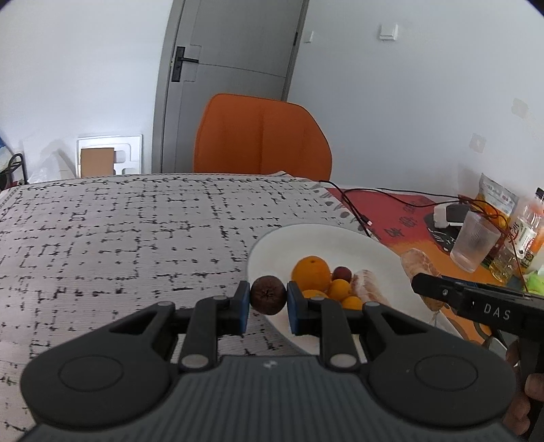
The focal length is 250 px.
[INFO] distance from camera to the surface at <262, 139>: 79 cm.
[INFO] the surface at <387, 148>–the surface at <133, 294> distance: 103 cm.
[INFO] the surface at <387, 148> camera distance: 94 cm.
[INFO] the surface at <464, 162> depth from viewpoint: 63 cm.
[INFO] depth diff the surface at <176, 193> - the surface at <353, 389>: 34 cm.
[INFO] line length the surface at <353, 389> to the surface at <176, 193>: 40 cm.
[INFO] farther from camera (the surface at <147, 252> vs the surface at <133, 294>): The surface at <147, 252>.
